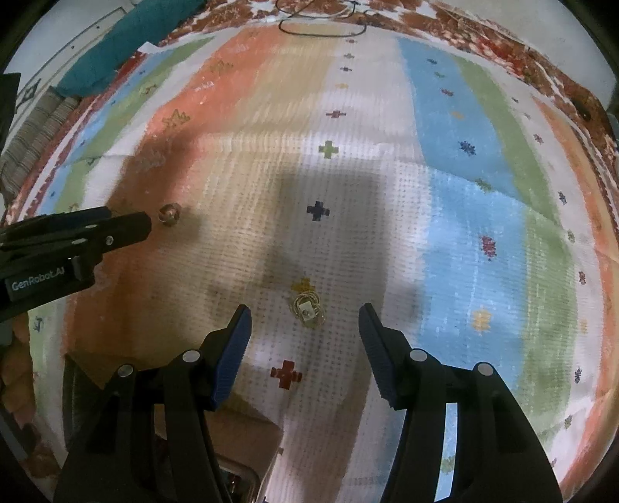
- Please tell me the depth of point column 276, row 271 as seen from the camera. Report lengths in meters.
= 0.159
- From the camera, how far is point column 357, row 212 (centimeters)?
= 16.9
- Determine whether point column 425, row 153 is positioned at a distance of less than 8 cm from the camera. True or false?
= False.
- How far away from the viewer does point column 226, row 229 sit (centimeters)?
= 17.1
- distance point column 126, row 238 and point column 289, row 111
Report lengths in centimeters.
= 18.9
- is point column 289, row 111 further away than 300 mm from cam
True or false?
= False.
